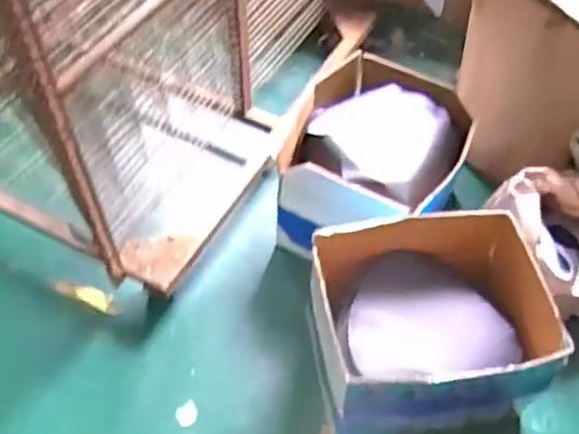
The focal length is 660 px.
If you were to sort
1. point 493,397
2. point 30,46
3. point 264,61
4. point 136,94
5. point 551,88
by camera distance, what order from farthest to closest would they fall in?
point 264,61 > point 551,88 > point 136,94 > point 493,397 > point 30,46

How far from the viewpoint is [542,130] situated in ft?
5.59

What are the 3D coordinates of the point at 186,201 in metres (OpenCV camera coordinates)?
(-0.278, -0.040, 1.794)

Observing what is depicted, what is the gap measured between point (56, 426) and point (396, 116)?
3.536 ft

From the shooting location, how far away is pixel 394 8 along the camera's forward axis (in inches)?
89.27

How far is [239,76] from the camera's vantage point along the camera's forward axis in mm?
1817

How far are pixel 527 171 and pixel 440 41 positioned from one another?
0.82 meters

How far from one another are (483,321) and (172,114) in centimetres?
89.2

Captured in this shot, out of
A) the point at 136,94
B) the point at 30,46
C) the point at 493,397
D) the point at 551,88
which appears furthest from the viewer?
the point at 551,88

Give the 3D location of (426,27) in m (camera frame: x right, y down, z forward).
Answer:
(0.483, -0.668, 2.328)

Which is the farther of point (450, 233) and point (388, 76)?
point (388, 76)

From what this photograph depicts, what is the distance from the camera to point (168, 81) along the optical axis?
1578 mm

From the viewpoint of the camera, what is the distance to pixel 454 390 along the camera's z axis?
122.1cm

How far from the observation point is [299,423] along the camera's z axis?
144.6 centimetres

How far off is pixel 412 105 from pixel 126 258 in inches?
31.69

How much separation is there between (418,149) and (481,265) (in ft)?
1.05

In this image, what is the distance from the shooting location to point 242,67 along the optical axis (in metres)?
1.79

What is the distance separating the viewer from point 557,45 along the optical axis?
5.274 ft

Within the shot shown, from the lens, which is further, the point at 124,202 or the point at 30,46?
the point at 124,202

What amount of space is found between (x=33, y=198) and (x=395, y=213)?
0.86 meters

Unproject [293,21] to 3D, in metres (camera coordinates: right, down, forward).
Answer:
(0.013, -0.628, 2.131)

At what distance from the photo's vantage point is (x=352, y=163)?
4.956 ft

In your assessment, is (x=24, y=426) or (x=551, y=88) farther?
(x=551, y=88)
